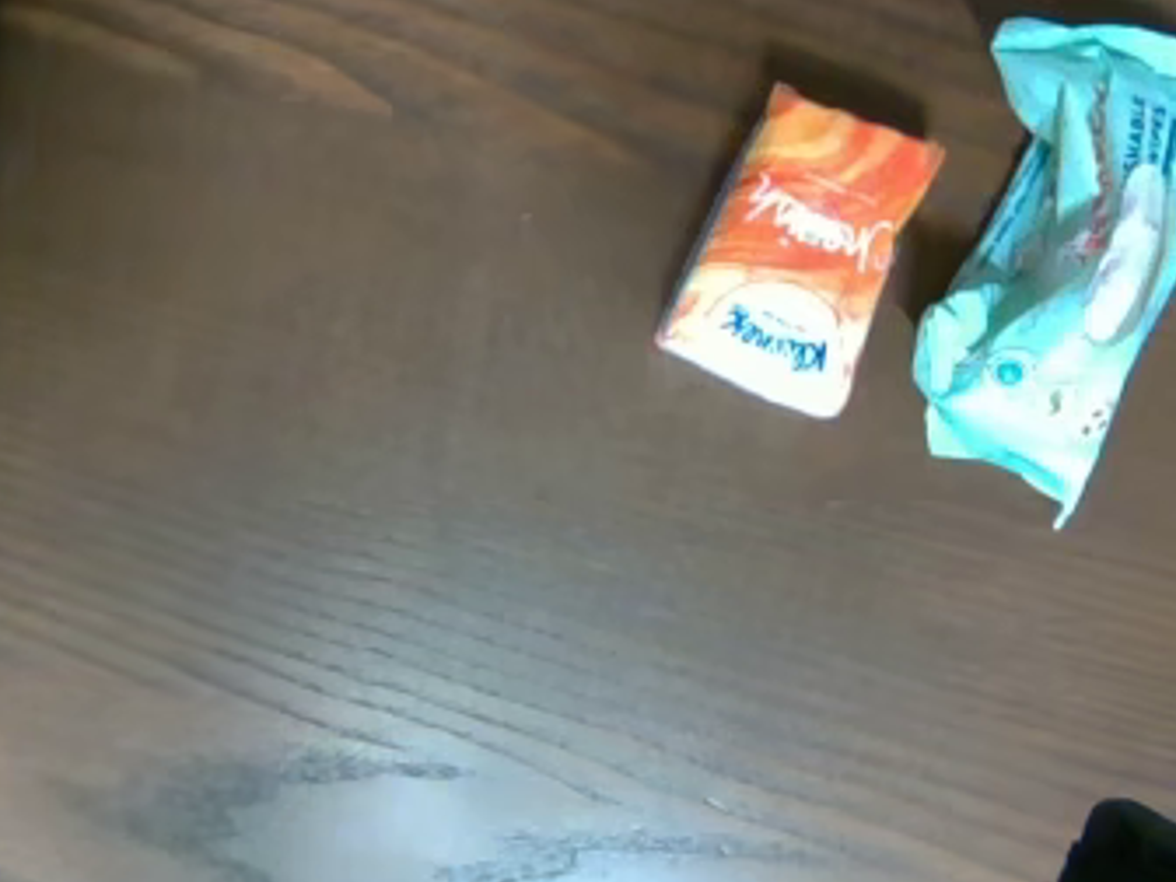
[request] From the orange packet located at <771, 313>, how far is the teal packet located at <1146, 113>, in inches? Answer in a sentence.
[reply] A straight line from the orange packet located at <771, 313> to the teal packet located at <1146, 113> would be 3.9 inches long.
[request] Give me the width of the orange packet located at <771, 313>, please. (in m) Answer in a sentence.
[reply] The orange packet located at <771, 313> is roughly 0.047 meters across.
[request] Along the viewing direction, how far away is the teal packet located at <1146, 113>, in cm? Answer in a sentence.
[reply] The depth of the teal packet located at <1146, 113> is 26.9 centimeters.
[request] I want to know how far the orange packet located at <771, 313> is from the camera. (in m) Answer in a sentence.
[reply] The depth of the orange packet located at <771, 313> is 0.288 meters.
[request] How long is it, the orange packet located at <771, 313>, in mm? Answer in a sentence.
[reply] End to end, the orange packet located at <771, 313> spans about 73 millimeters.
